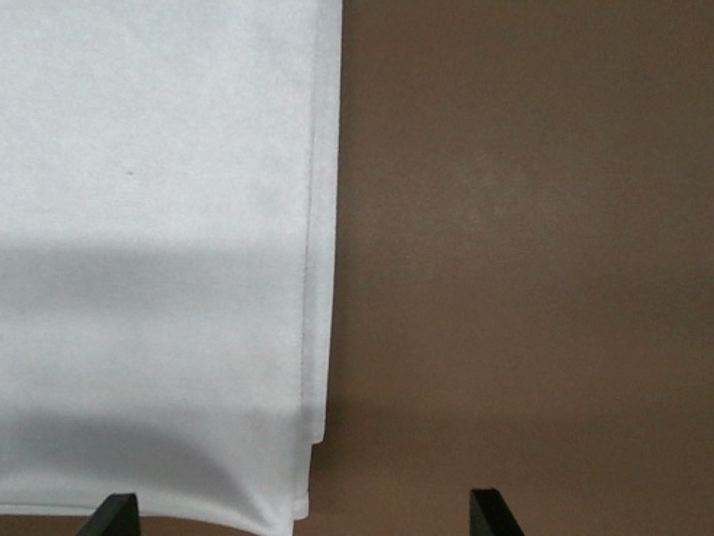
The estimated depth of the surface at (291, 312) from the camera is 9.6 inches.
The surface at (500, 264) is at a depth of 10.0 inches.
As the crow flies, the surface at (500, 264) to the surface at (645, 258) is 2.7 inches.
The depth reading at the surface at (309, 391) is 9.7 inches.
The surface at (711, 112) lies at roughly 10.2 inches from the camera.
